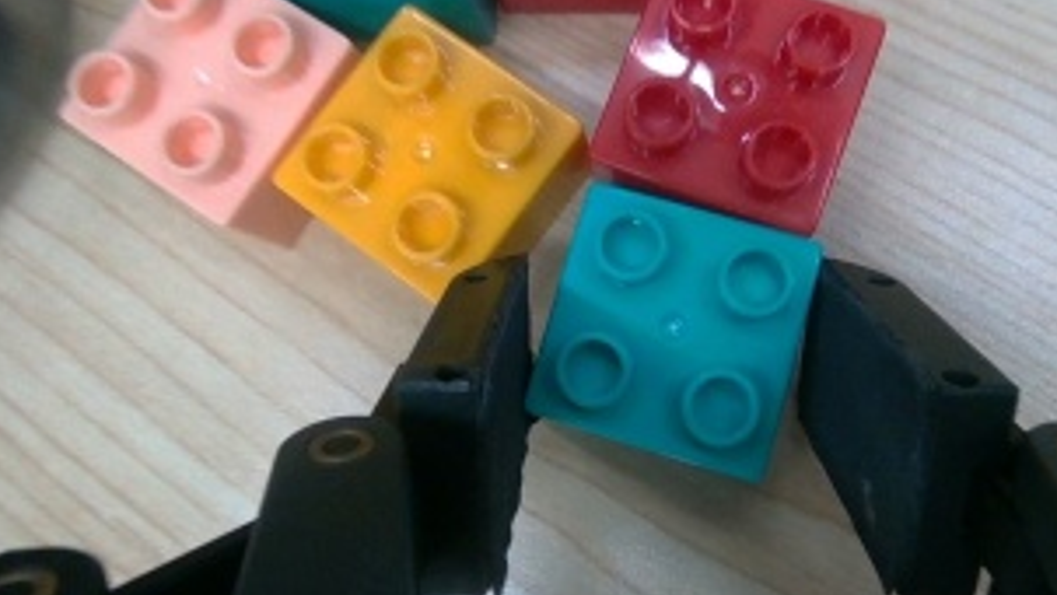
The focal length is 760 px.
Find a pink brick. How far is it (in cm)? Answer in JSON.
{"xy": [204, 82], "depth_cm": 10.7}
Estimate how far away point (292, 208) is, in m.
0.116
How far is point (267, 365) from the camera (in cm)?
12.0
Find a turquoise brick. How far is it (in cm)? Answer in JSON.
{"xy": [663, 365], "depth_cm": 9.3}
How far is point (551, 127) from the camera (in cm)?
10.2
